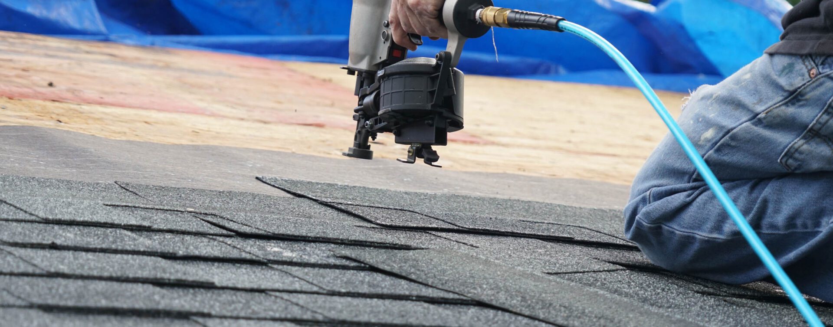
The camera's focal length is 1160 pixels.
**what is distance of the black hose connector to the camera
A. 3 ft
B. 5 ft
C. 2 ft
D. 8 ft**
B

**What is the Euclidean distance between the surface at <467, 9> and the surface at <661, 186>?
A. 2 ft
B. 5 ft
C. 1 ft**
C

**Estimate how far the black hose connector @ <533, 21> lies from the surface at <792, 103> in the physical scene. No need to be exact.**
1 ft

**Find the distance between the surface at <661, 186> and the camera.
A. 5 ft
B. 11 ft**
A

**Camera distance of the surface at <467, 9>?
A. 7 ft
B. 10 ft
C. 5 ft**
C

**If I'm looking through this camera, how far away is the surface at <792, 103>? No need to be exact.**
5 ft

